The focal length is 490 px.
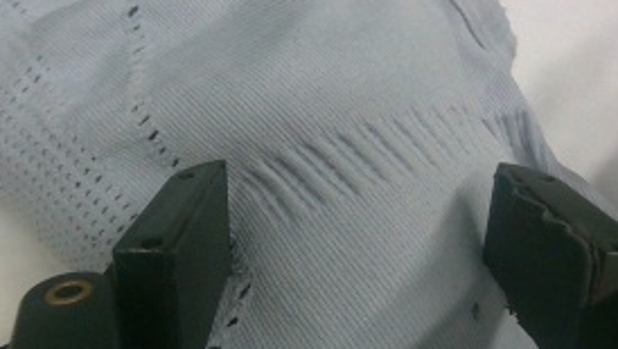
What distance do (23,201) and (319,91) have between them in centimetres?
8.7

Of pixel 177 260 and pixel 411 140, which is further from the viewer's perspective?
pixel 411 140

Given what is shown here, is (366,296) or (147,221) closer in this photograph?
(147,221)

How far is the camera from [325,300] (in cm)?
10.3

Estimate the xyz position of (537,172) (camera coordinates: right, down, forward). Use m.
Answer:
(0.047, 0.000, 0.100)

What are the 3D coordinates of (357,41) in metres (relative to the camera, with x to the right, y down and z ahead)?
(0.014, -0.039, 0.143)

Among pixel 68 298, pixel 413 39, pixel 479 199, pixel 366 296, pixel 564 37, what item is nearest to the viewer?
pixel 68 298

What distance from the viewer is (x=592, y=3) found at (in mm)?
279

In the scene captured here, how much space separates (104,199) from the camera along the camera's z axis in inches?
4.97

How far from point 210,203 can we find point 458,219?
0.200 feet

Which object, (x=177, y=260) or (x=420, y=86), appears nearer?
(x=177, y=260)

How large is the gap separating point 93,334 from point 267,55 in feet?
0.309

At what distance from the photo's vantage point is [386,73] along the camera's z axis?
0.136 meters

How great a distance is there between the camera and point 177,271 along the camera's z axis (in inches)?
2.91

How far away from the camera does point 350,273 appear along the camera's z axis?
105 millimetres

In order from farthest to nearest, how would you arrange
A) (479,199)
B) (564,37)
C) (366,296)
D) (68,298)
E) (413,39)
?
(564,37) > (413,39) > (479,199) > (366,296) > (68,298)

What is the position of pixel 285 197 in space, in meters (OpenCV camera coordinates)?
(-0.006, 0.006, 0.119)

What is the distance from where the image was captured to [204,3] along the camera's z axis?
161 mm

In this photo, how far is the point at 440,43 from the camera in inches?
5.92

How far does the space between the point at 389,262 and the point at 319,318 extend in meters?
0.020

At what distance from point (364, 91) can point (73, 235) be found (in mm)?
85

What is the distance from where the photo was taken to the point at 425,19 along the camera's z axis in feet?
0.511

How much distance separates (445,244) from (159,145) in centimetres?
7.7
